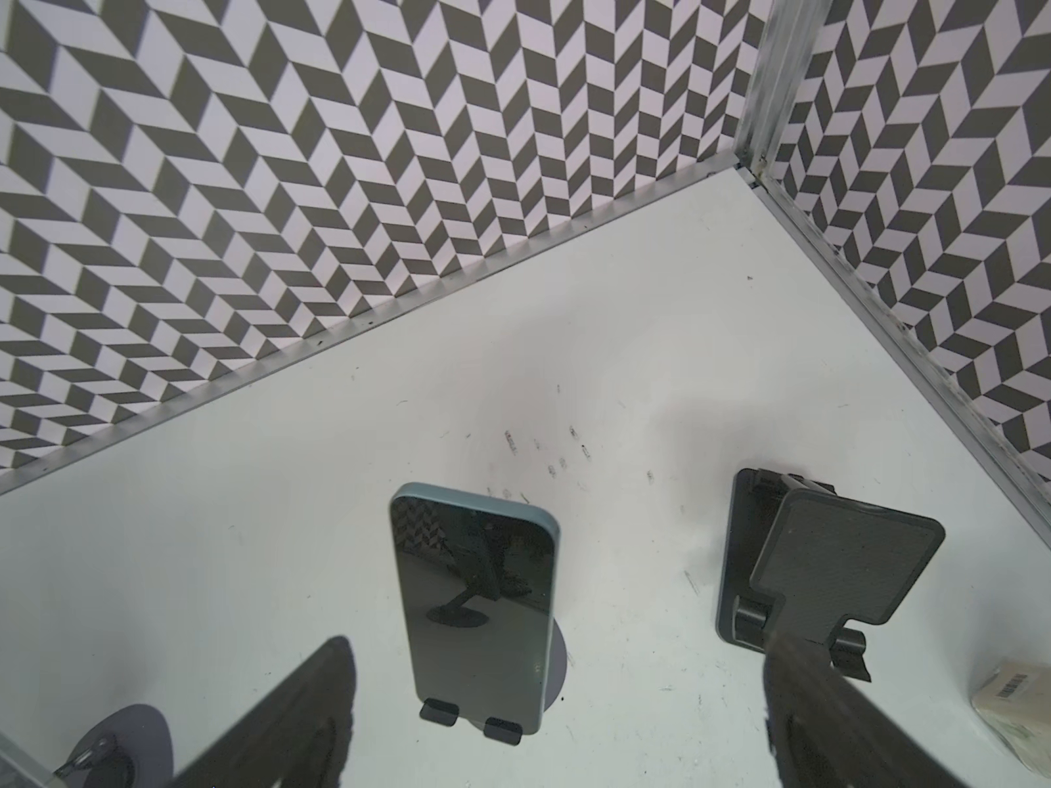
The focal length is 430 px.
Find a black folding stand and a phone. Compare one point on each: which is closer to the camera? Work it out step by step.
Black folding stand: at (828, 559), depth ≈ 21.8 cm
Phone: at (473, 546), depth ≈ 17.3 cm
Compare the depths: 17.3 < 21.8
Closer: phone
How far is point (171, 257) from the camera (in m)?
0.330
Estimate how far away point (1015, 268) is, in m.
0.310
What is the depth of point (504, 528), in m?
0.167
